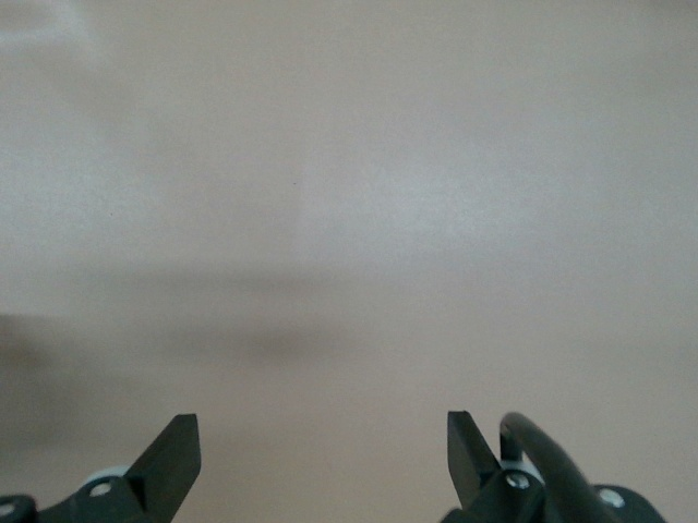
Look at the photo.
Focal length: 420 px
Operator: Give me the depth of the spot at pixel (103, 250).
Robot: 55.6 cm.
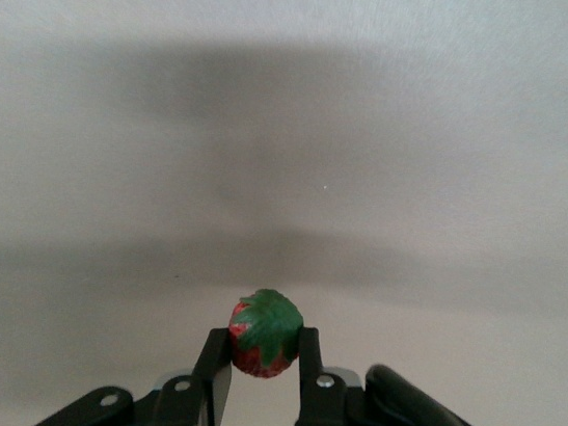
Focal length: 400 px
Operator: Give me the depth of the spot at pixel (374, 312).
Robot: 23.4 cm.
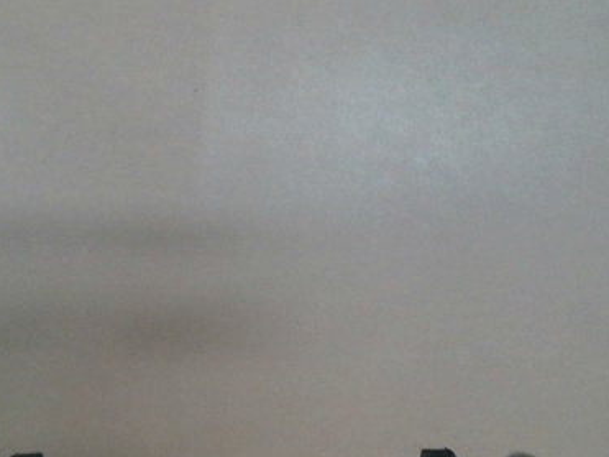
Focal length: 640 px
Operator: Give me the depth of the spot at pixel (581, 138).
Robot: 58.9 cm.
